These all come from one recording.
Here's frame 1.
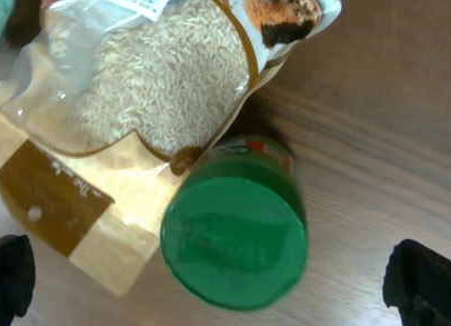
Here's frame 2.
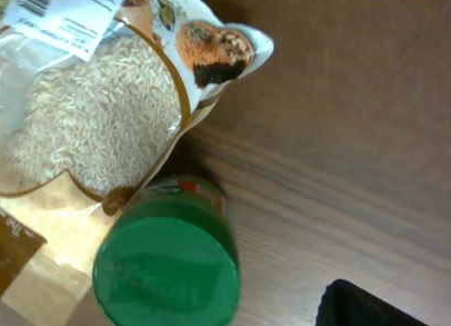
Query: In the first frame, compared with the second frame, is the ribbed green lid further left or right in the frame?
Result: right
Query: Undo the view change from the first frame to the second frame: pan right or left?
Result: left
